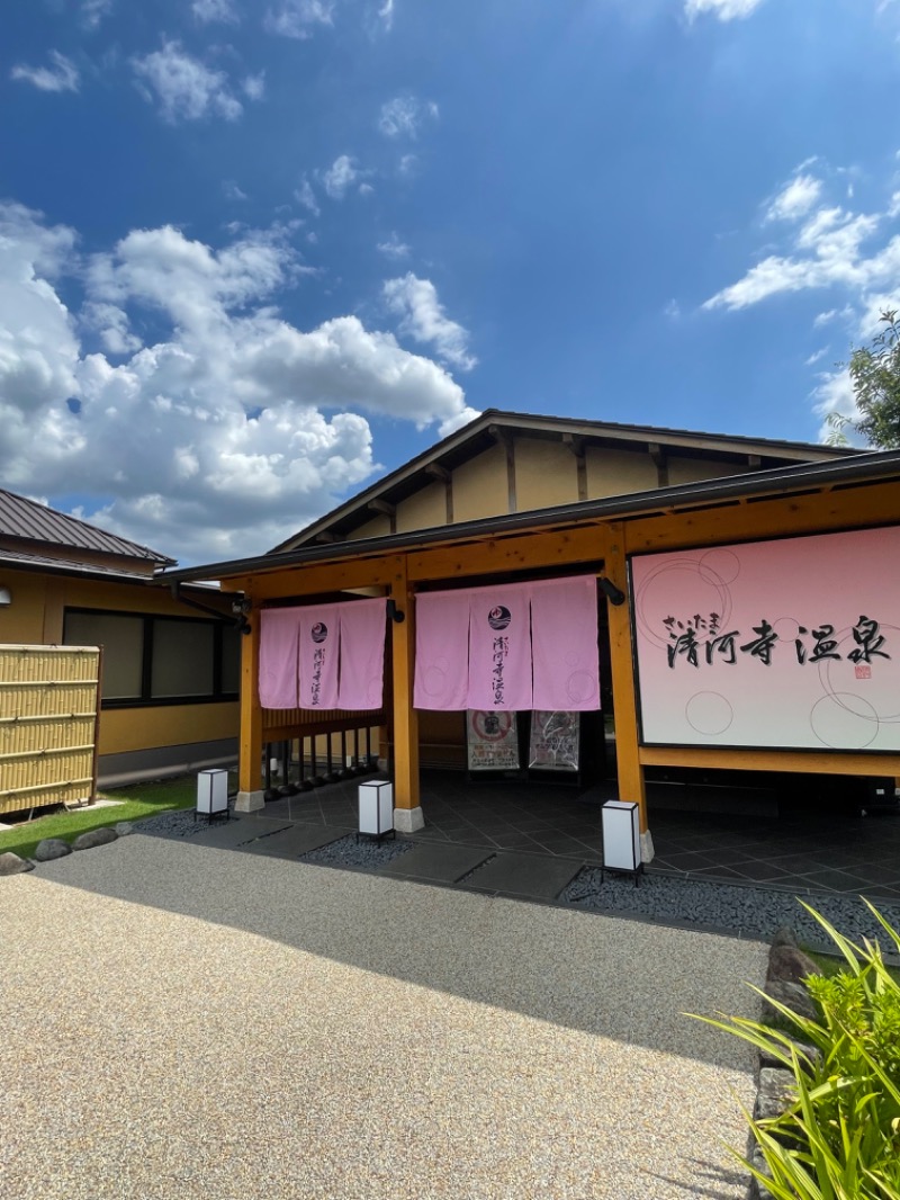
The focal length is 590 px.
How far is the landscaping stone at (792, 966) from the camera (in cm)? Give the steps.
Edge pixels: (766, 972), (819, 972)
True size ~ 32.6 cm
Apparent size = 819 - 766 = 53 px
Depth = focal length * true size / apparent size = 590 * 32.6 / 53 = 362.9 cm
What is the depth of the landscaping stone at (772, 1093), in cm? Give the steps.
Edge pixels: (773, 1067), (773, 1118)
True size ~ 20.9 cm
Apparent size = 1118 - 1067 = 51 px
Depth = focal length * true size / apparent size = 590 * 20.9 / 51 = 241.8 cm
